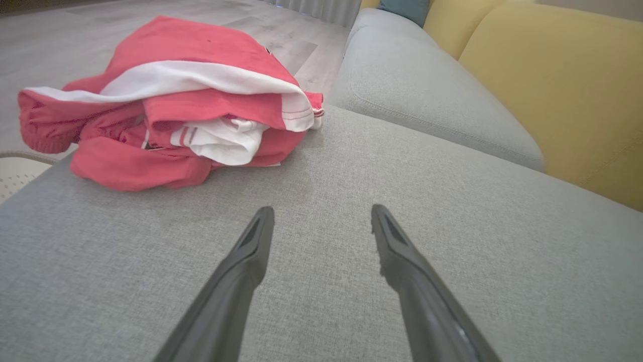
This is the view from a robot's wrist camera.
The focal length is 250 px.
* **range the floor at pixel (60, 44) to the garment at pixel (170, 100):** 1551 millimeters.
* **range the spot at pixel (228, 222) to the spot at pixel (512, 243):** 265 millimeters.
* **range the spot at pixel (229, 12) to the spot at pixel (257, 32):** 572 millimeters.
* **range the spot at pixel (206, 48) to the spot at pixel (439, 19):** 2287 millimeters.
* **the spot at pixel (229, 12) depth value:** 2206 millimeters.
